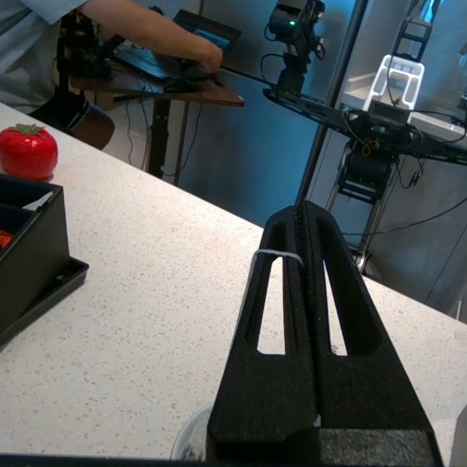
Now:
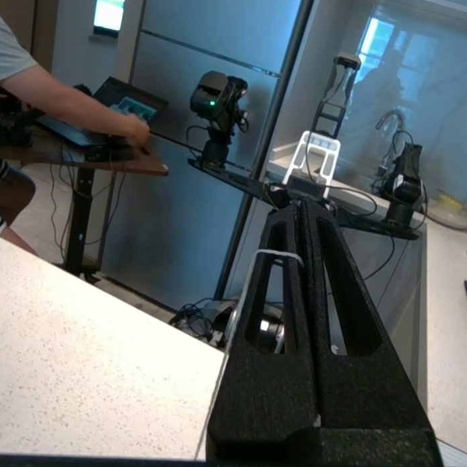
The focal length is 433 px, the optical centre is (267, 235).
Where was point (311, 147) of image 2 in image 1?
[393, 72]
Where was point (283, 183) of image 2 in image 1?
[363, 109]
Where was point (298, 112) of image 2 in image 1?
[376, 38]
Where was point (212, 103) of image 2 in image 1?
[292, 22]
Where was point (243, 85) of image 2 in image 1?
[320, 7]
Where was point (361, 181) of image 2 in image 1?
[441, 112]
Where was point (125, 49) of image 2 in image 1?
out of view
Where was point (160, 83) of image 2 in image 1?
[231, 14]
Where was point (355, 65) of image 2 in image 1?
out of view
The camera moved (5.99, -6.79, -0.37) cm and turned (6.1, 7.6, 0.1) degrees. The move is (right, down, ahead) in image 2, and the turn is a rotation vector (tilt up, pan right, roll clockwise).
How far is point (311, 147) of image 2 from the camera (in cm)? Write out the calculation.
Match in image 1: (393, 72)
Lens distortion: small
Corrected for the turn = (393, 72) rotated by (-6.1, -7.6, -0.1) degrees = (329, 126)
Disparity in y = 126 - 147 = -21 px
Pixels from centre = 126 - 235 = -109 px
Depth = (focal length × move down - pixels from centre × move ahead) / disparity = (433 × (-6.79) - (-109) × (-0.37)) / (-21) = (-2940.07 - 40.33) / (-21) = -2980.4 / (-21) = 141.9 cm
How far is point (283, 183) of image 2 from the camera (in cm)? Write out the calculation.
Match in image 1: (363, 109)
Lens distortion: small
Corrected for the turn = (363, 109) rotated by (-6.1, -7.6, -0.1) degrees = (302, 160)
Disparity in y = 160 - 183 = -23 px
Pixels from centre = 160 - 235 = -75 px
Depth = (focal length × move down - pixels from centre × move ahead) / disparity = (433 × (-6.79) - (-75) × (-0.37)) / (-23) = (-2940.07 - 27.75) / (-23) = -2967.82 / (-23) = 129.0 cm
